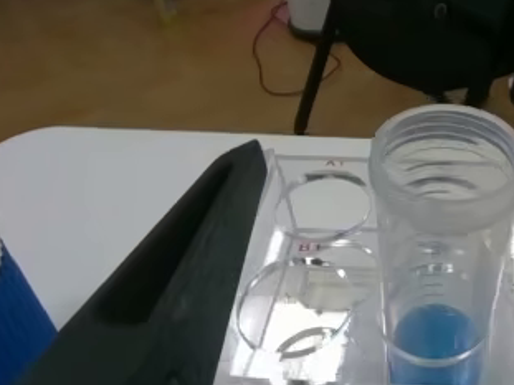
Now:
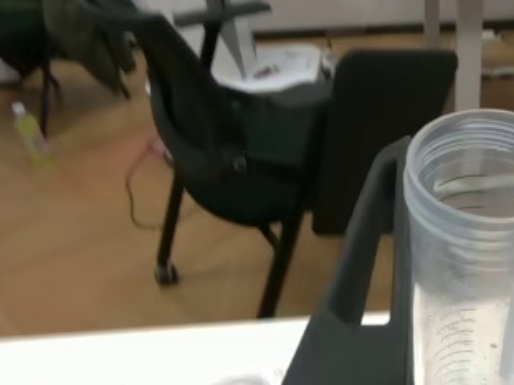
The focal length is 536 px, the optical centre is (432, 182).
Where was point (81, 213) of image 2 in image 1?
[212, 76]
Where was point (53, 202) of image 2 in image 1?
[184, 63]
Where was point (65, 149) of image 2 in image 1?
[188, 13]
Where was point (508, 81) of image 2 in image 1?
out of view
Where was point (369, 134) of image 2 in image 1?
out of view
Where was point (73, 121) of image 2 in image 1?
out of view
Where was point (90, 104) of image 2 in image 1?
out of view
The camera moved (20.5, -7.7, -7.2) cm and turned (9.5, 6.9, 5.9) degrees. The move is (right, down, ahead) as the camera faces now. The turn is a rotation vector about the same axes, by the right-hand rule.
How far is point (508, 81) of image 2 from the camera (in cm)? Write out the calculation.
Match in image 1: out of view, so can't triangulate
Depth by eye: about 247.4 cm
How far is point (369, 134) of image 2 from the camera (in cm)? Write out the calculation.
Match in image 1: out of view, so can't triangulate
Depth by eye: about 86.3 cm
